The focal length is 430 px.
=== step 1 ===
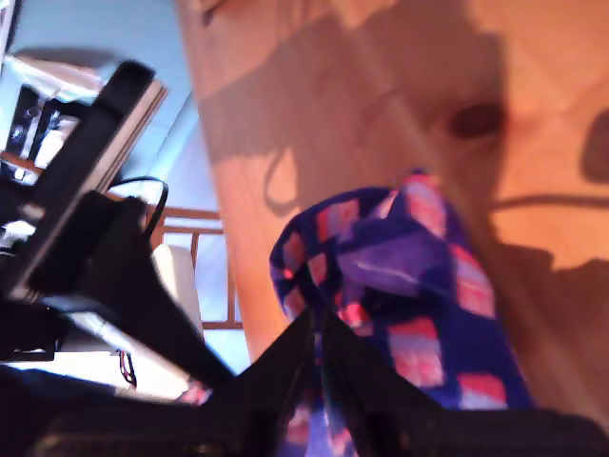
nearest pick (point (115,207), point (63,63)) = Point (115,207).
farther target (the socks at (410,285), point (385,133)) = Point (385,133).
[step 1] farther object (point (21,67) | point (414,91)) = Point (21,67).
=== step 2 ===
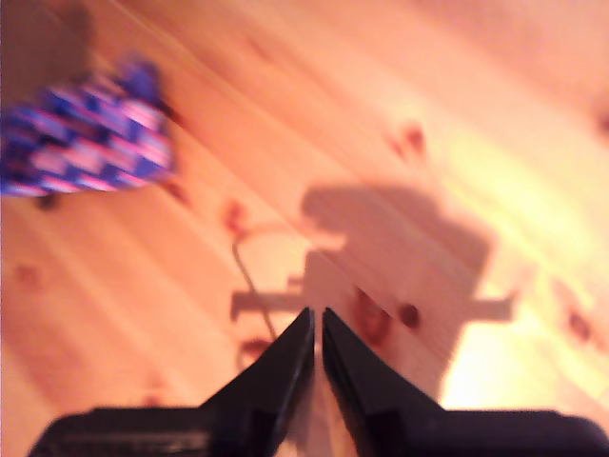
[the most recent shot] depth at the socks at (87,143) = 34.4 cm.
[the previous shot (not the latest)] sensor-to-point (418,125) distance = 20.8 cm.
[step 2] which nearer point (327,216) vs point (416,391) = Point (416,391).
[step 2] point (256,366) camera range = 9.5 cm.
